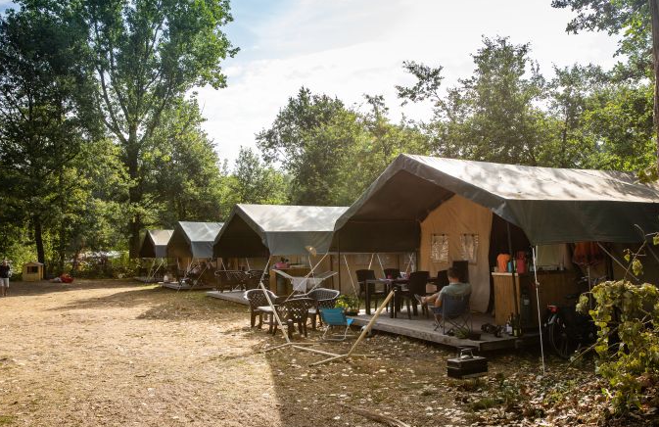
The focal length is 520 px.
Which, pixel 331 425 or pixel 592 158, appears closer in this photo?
pixel 331 425

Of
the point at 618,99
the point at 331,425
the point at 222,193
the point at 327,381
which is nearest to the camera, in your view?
the point at 331,425

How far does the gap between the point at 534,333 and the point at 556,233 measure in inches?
64.6

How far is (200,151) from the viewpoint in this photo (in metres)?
32.8

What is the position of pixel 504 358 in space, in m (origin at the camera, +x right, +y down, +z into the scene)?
(2.34, 1.94, 6.97)

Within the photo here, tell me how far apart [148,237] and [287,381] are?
74.8ft

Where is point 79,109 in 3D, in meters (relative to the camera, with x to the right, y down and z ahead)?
(-12.67, -5.29, 26.69)

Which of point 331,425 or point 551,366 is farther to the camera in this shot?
point 551,366

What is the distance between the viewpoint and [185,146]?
106 ft

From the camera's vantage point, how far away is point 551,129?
2105 cm

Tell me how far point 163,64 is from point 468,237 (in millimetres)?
23108

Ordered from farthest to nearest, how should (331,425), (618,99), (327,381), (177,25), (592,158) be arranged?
(177,25) > (592,158) > (618,99) > (327,381) > (331,425)

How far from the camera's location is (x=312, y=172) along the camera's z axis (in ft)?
101

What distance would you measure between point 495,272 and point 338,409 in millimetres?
4105

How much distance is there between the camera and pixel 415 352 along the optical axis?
7704 mm

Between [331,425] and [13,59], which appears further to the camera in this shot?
[13,59]

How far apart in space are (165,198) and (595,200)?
93.9 feet

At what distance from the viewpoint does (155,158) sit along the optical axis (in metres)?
31.5

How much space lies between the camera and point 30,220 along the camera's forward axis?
26.4m

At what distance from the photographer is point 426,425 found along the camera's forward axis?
4.47 metres

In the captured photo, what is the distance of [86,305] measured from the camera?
51.9 ft

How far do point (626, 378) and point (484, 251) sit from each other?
20.7 feet

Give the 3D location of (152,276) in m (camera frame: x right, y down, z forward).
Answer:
(-9.25, 3.30, 27.42)
